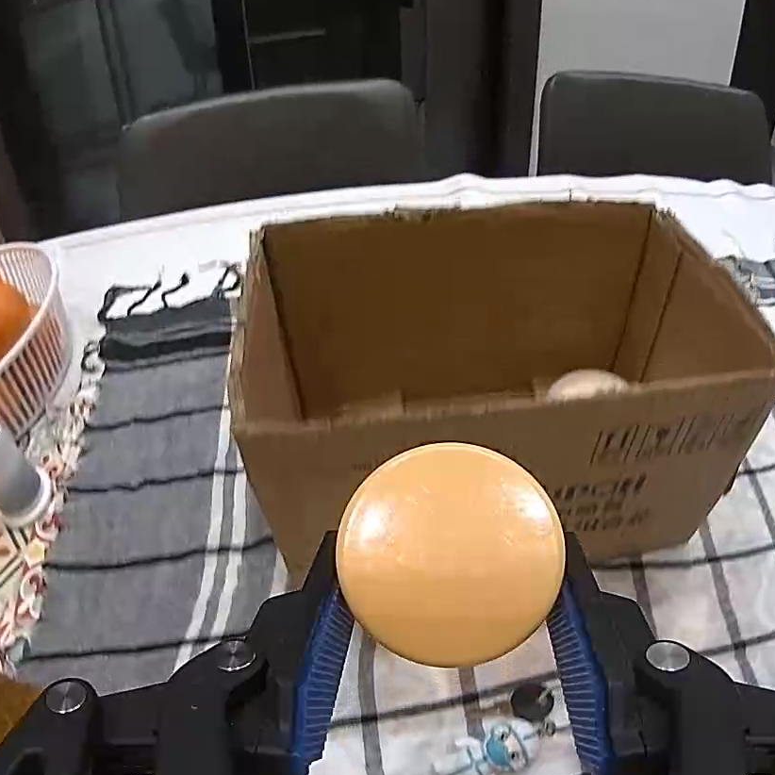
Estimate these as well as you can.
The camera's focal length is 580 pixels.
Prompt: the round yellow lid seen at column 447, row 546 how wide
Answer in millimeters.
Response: approximately 39 mm

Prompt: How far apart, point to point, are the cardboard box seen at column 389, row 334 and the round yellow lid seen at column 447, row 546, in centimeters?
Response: approximately 27 cm

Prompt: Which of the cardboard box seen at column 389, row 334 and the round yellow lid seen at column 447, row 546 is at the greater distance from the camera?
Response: the cardboard box

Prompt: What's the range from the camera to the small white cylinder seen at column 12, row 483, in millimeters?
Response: approximately 305 mm

